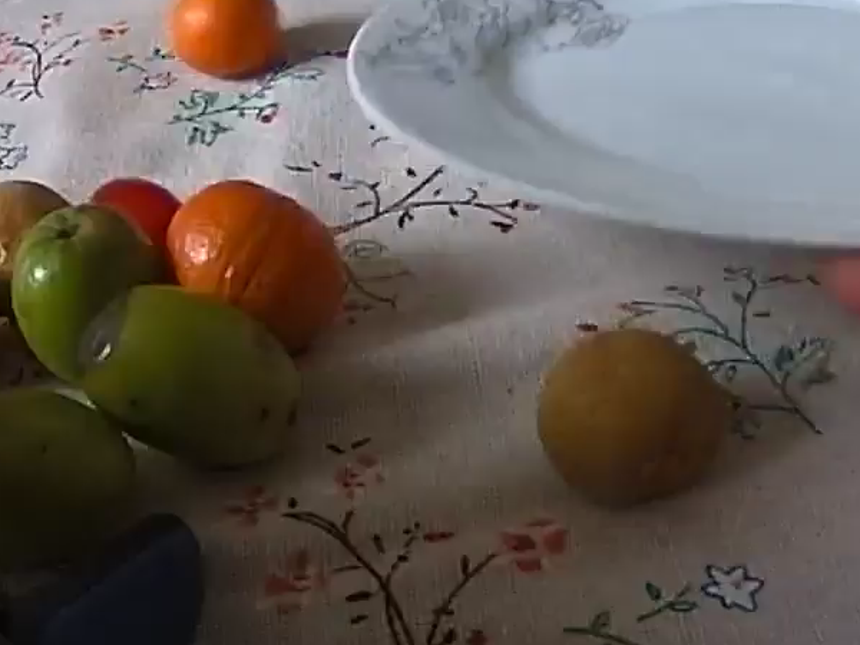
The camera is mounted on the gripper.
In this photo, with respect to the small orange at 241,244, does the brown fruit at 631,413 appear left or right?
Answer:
right
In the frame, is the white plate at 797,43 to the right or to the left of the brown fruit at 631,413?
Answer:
right
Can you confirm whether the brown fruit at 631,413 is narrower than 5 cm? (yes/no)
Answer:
yes
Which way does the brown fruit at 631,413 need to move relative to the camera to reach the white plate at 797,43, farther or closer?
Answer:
farther
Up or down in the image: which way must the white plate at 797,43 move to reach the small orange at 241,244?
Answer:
down
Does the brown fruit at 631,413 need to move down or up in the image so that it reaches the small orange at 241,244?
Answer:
up
